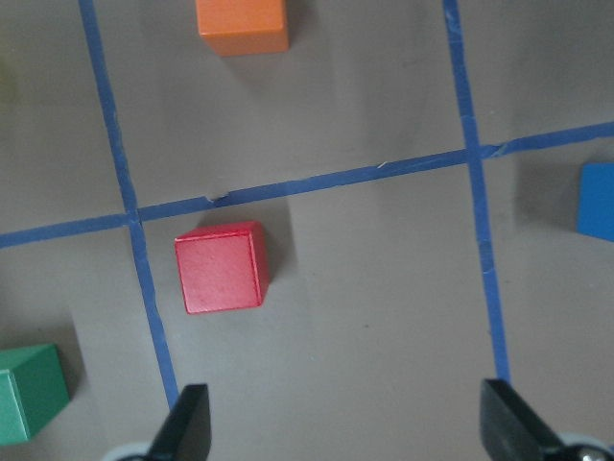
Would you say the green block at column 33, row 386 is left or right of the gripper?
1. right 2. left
2
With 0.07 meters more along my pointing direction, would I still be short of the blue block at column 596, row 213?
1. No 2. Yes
2
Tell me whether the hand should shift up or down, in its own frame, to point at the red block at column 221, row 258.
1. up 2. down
1
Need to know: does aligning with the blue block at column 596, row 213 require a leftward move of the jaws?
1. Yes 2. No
2
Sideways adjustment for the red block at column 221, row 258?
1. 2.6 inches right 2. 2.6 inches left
2
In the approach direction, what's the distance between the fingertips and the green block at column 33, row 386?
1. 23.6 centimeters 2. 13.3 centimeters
2
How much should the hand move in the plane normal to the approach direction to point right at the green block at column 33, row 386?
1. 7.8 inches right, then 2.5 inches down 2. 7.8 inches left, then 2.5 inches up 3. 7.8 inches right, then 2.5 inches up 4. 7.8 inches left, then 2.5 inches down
4
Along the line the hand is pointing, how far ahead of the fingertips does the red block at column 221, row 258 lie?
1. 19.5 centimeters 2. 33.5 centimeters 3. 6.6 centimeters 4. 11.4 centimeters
4
